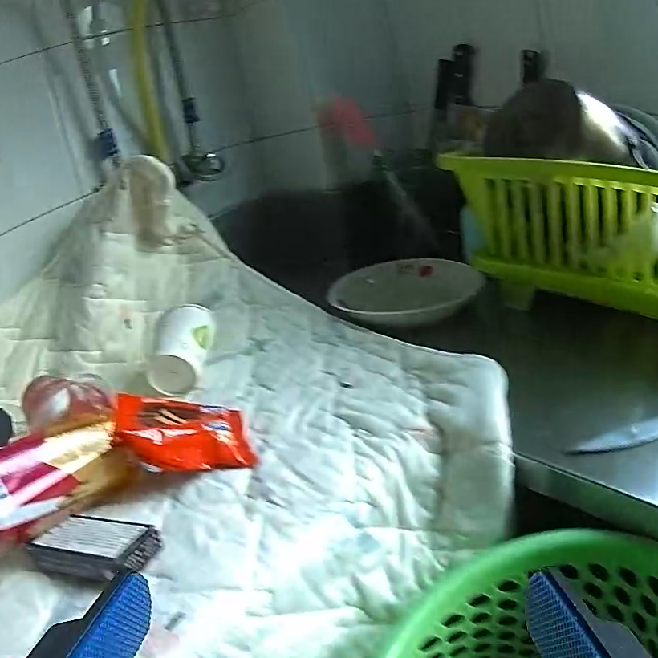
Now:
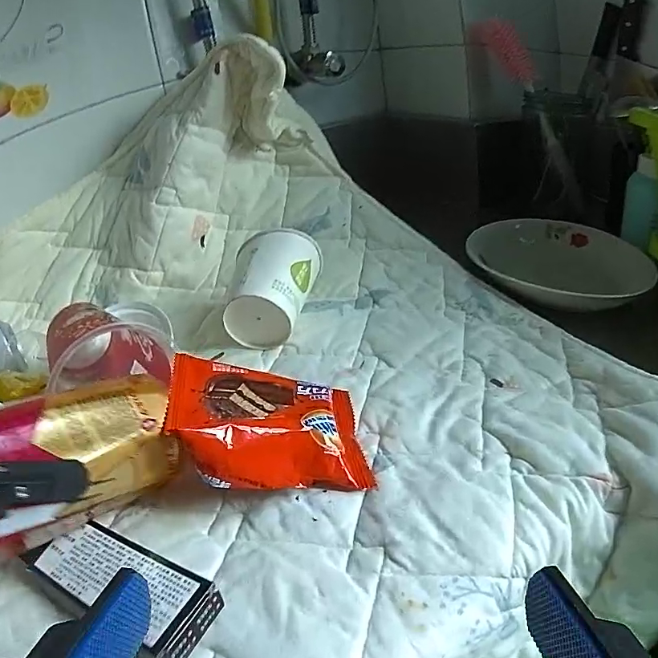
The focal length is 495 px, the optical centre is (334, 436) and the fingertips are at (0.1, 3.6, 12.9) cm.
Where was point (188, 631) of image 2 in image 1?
[140, 558]
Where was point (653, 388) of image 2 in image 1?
[463, 363]
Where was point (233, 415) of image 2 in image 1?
[158, 425]
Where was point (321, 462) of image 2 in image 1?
[219, 450]
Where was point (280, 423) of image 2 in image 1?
[190, 426]
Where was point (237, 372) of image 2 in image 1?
[159, 402]
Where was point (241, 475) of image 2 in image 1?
[168, 462]
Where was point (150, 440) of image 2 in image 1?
[109, 451]
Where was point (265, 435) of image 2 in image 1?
[181, 434]
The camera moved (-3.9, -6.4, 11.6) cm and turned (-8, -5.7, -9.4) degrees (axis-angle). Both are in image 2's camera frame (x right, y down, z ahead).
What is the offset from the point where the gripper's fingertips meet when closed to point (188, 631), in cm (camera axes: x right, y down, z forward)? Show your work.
In image 1: (140, 558)
Lens distortion: significant, but it mostly cancels in the depth
Without the rotation = (140, 558) rotated by (8, 5.7, 9.4) degrees = (187, 457)
Shift in y = 457 - 631 = -174 px
Pixels from centre = 457 - 436 = 21 px
Depth = (focal length × move down - pixels from centre × move ahead) / shift = (495 × (-6.4) - 21 × 11.6) / (-174) = (-3168 - 243.6) / (-174) = -3411.6 / (-174) = 19.6 cm
Right of the camera ≈ -6.3 cm
Down from the camera ≈ 8.5 cm
Offset = (right, down, depth) - fingertips = (-6.3, 8.5, 19.6) - (0.1, 3.6, 12.9) = (-6.4, 4.9, 6.7) cm
Between the fingers? no
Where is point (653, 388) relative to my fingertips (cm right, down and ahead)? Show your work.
In image 1: (463, 363)
Lens distortion: too large to triangulate
Estimated depth ≈ 25.6 cm
Right of the camera ≈ 19.6 cm
Down from the camera ≈ -2.9 cm
Offset = (right, down, depth) - fingertips = (19.6, -2.9, 25.6) - (0.1, 3.6, 12.9) = (19.5, -6.5, 12.7) cm
Between the fingers? no
